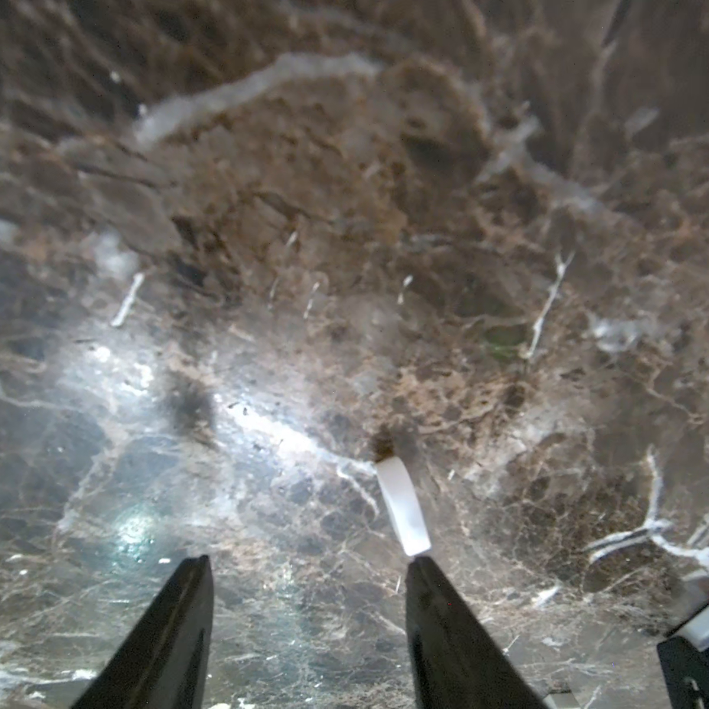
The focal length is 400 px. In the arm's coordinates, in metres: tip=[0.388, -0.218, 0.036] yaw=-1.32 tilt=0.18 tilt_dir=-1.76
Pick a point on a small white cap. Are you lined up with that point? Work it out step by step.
Small white cap: at (399, 491)
Where the gripper would land: (292, 498)
Error right in the picture ≈ 0.025 m
Error up in the picture ≈ 0.013 m
Picture right, in the arm's axes = (cos(yaw), sin(yaw)) = (cos(-1.32), sin(-1.32)) = (0.248, -0.969)
Picture up, in the arm's axes = (-sin(yaw), cos(yaw)) = (0.969, 0.248)
Move = error right × picture right + error up × picture up = 0.025 × (0.248, -0.969) + 0.013 × (0.969, 0.248) = (0.019, -0.021) m
Target = tip + move = (0.388, -0.218) + (0.019, -0.021) = (0.407, -0.239) m
Length of the move = √(0.019² + (-0.021)²) = 0.028 m
Lined up (within 0.02 m)? 0.028 ≥ 0.02, so no
